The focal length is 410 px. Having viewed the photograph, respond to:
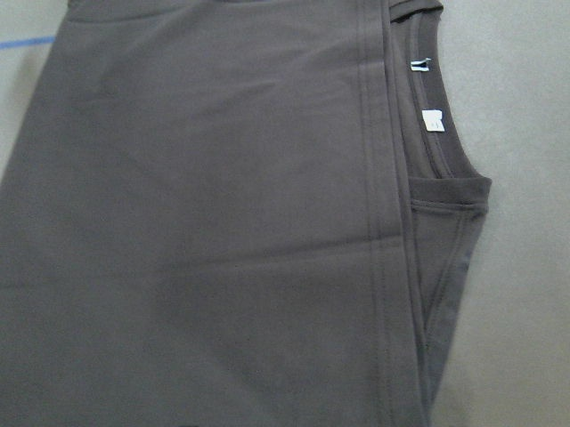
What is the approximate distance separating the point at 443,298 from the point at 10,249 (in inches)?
12.30

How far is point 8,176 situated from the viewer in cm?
35.2

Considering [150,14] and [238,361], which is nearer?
[238,361]

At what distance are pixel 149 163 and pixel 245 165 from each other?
8.1 cm

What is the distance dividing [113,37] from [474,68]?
0.34 meters

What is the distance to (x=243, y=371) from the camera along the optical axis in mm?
241

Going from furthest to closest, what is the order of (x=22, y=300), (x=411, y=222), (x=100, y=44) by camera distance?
(x=100, y=44) > (x=22, y=300) > (x=411, y=222)

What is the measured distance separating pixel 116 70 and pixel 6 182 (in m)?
0.14

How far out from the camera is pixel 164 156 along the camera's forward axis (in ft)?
1.08

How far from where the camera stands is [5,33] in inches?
17.95

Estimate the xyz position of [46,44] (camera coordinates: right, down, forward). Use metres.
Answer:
(-0.252, -0.177, 0.432)

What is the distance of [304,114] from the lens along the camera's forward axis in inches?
12.66

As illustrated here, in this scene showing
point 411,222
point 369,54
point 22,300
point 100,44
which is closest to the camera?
point 411,222

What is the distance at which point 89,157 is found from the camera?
0.34m

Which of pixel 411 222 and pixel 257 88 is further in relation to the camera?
pixel 257 88

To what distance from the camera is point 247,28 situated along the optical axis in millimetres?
381

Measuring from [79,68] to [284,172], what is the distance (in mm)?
249

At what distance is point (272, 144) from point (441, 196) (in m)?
0.13

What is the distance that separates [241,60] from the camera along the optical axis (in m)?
0.36

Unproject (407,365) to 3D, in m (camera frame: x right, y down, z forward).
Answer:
(0.067, 0.085, 0.227)

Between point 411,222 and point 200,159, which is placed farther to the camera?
point 200,159

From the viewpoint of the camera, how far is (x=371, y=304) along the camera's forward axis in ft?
0.81

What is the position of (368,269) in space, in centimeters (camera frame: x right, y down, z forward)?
(5.1, 3.6, 25.5)
